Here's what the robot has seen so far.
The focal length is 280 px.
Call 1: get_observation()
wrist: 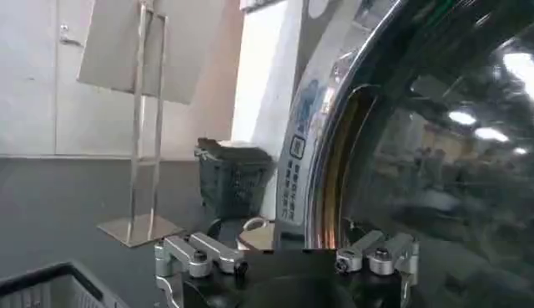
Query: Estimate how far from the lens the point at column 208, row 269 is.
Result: 13.4cm.
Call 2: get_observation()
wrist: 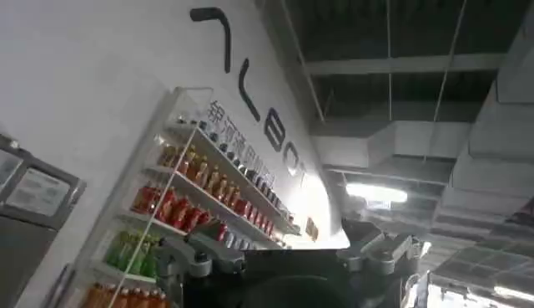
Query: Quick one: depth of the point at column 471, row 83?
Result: 371.4cm.
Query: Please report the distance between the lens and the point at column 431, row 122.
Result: 415.0cm.
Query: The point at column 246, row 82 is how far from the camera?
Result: 299.9cm.
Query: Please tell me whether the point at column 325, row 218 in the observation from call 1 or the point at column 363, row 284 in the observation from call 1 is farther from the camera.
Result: The point at column 325, row 218 in the observation from call 1.
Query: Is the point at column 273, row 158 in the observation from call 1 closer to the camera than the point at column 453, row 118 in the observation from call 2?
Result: Yes.
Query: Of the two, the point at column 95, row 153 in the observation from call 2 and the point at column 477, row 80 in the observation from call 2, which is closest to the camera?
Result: The point at column 95, row 153 in the observation from call 2.
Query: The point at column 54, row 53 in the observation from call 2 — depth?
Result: 135.3cm.
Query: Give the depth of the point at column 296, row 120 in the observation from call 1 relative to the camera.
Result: 30.2cm.
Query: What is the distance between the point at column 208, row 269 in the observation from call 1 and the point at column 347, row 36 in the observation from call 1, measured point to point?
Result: 23.5cm.
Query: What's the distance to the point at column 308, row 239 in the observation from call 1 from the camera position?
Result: 29.9cm.
